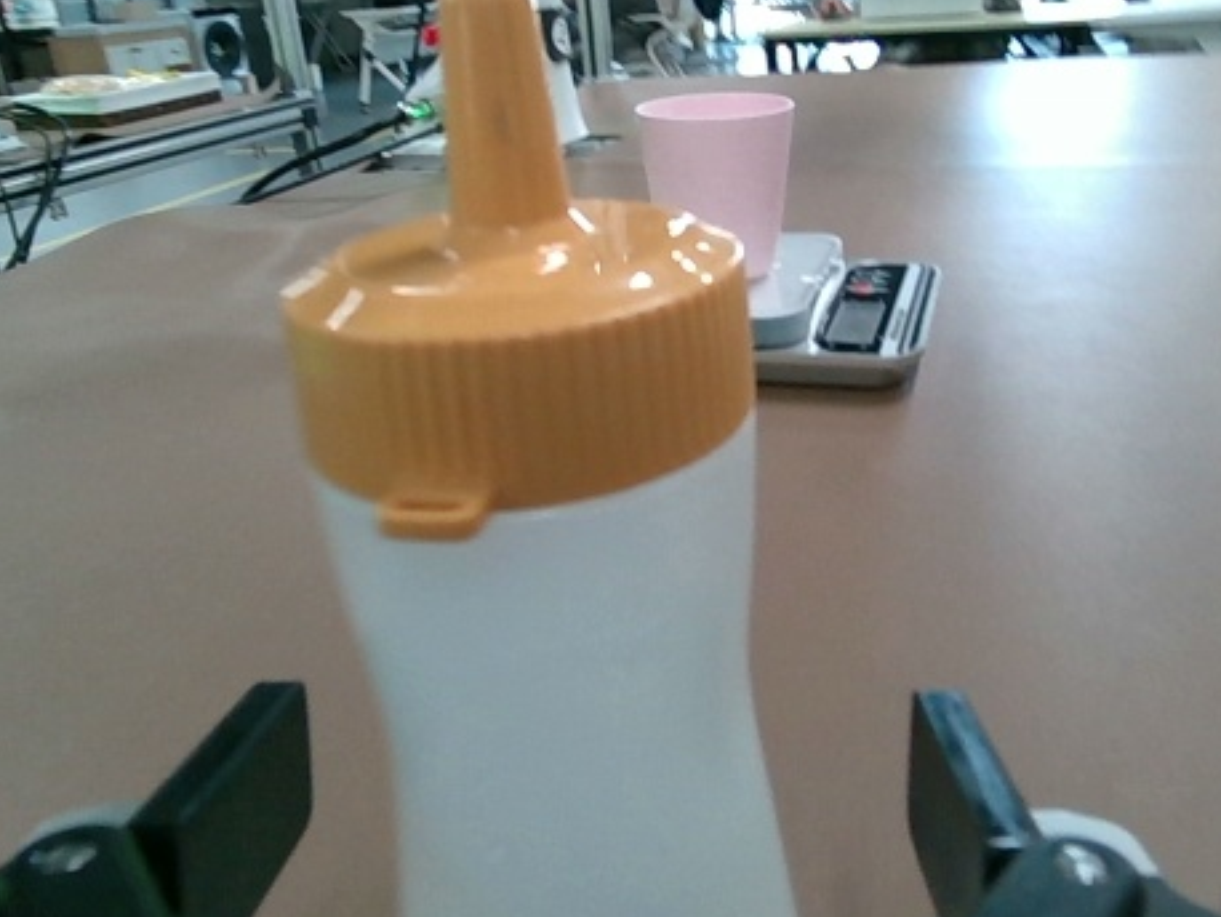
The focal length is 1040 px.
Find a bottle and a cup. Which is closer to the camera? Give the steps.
Bottle: pixel (523, 363), depth ≈ 9.0 cm
Cup: pixel (718, 150), depth ≈ 46.7 cm
Depths: 9.0 < 46.7
Answer: bottle
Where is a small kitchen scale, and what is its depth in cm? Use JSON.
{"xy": [835, 323], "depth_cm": 49.0}
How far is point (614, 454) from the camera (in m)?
0.095
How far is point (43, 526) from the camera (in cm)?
39.5
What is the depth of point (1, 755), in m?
0.275
